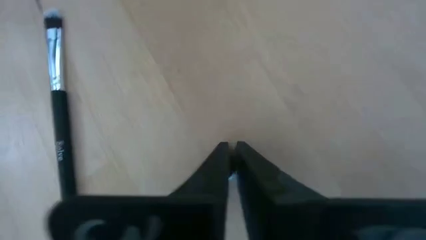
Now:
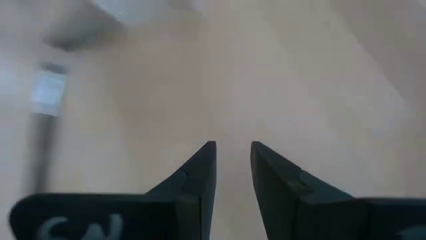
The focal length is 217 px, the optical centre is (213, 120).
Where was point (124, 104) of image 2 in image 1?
[186, 34]
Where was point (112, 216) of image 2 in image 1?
on the gripper
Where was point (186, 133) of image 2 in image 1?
[302, 68]
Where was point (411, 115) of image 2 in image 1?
out of view
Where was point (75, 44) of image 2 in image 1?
out of view
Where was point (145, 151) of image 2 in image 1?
[234, 105]
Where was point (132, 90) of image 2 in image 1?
[196, 10]
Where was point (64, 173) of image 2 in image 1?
[114, 147]
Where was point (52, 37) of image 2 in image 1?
out of view
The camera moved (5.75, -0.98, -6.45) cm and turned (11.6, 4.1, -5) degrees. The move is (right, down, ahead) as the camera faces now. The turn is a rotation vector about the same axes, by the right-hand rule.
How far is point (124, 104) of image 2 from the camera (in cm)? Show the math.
In image 1: (186, 34)
Lens distortion: small
With the camera's turn undone = (186, 34) rotated by (-11.6, -4.1, 5) degrees = (177, 78)
Shift in x = 177 - 124 = 53 px
Pixels from centre = 177 - 213 = -36 px
Depth = (focal length * move right - pixels from centre * move ahead) / shift = (217 * 5.75 - (-36) * (-6.45)) / 53 = (1247.75 - 232.2) / 53 = 1015.55 / 53 = 19.2 cm
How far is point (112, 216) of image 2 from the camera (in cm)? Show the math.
In image 1: it moves with the camera, so can't triangulate
Depth by eye ≈ 3.4 cm
